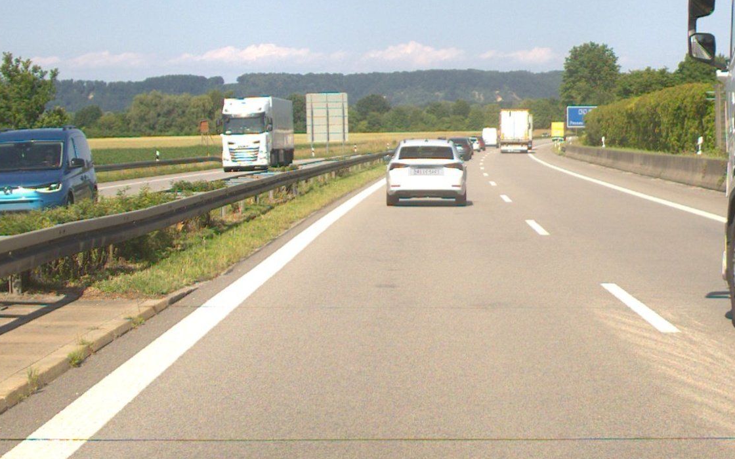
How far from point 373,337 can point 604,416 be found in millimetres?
4744

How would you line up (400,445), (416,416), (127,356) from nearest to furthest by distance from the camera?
(400,445) < (416,416) < (127,356)

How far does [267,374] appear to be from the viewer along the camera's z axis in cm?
1395

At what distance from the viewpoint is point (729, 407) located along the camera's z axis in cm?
1236

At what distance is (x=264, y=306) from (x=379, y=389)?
247 inches

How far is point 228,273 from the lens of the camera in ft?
77.8

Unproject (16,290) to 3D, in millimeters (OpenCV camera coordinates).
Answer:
(-2984, 519, 19303)

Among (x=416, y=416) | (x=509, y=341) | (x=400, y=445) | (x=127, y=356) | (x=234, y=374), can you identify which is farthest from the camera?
(x=509, y=341)

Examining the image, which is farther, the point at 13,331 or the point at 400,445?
the point at 13,331

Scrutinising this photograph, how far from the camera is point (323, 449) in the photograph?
1069cm

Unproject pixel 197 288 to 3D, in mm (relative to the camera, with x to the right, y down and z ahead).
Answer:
(-1563, 542, 20723)

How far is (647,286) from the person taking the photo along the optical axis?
22208 millimetres

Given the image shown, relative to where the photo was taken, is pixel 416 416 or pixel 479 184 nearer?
pixel 416 416

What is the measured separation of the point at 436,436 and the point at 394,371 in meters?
2.99

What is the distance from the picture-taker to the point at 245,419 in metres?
11.9

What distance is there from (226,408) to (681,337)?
5272 millimetres

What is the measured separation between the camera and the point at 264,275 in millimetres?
23909

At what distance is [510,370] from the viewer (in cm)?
1424

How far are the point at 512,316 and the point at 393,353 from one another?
333 cm

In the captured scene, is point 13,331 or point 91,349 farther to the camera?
point 13,331

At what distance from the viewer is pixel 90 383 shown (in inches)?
531

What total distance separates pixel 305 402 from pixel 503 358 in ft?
8.98

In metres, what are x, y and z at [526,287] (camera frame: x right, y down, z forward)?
(1.55, 0.56, 21.88)
